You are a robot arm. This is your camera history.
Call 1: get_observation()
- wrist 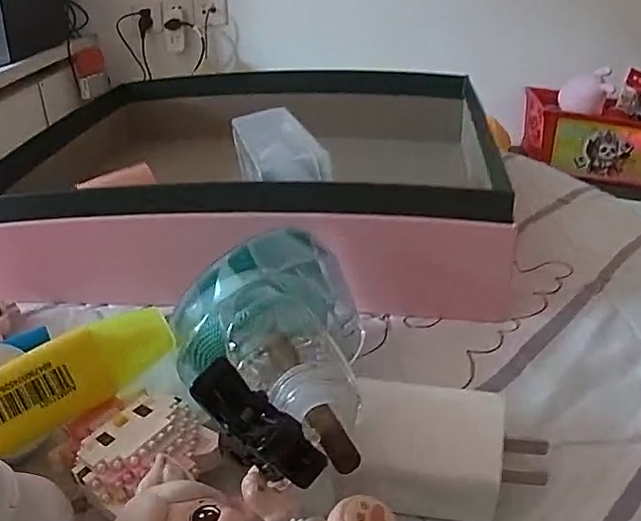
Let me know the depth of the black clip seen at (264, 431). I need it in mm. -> Roughly 111mm.
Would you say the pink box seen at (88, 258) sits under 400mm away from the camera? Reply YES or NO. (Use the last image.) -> YES.
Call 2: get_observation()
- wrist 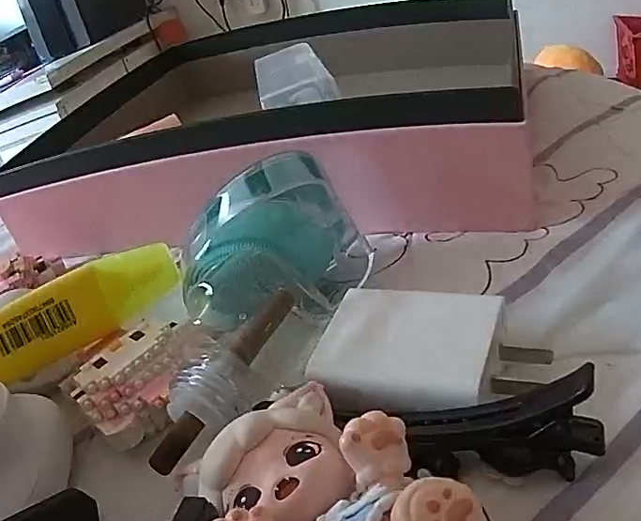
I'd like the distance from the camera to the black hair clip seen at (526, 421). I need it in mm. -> Roughly 126mm.
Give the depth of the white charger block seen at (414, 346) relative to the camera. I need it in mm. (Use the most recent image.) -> Roughly 153mm.
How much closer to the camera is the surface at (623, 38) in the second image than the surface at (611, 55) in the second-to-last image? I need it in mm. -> 169mm.
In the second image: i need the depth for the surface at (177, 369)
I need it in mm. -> Roughly 171mm.
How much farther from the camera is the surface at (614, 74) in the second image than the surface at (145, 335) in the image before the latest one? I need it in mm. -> 1052mm.
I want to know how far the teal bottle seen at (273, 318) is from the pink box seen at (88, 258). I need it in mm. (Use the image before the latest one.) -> Roughly 117mm.
